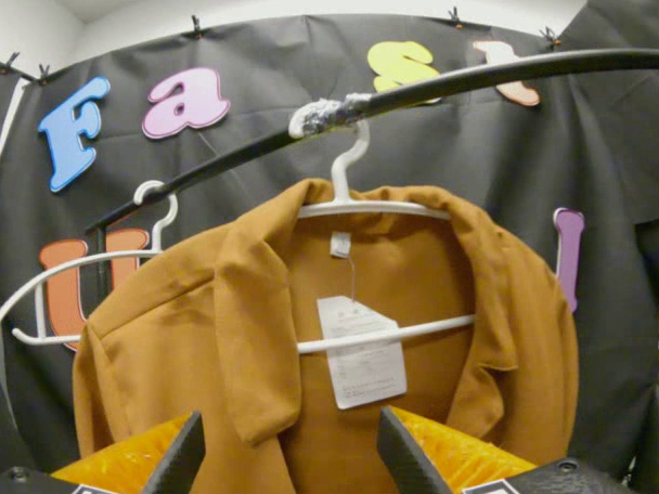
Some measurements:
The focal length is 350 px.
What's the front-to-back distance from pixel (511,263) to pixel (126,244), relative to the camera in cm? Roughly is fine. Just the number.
39
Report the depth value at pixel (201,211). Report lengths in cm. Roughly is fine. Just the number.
63
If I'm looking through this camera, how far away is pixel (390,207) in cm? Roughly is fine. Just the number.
22
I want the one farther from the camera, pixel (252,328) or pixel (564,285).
pixel (564,285)
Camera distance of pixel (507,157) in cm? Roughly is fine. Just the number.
68
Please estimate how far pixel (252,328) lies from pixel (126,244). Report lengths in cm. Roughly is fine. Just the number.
57
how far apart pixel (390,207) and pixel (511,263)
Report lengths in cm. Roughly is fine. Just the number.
9
